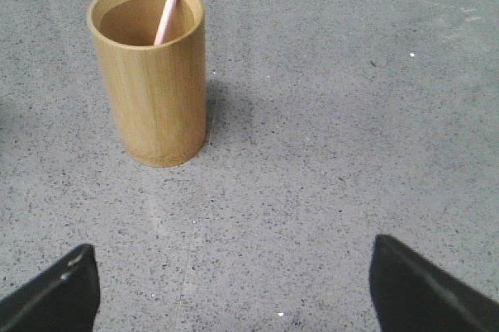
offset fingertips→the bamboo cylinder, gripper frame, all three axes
Left by 2.3 inches / up by 1.1 inches / forward by 6.9 inches
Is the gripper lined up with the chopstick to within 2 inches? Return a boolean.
False
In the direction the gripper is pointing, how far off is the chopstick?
Approximately 8.8 inches
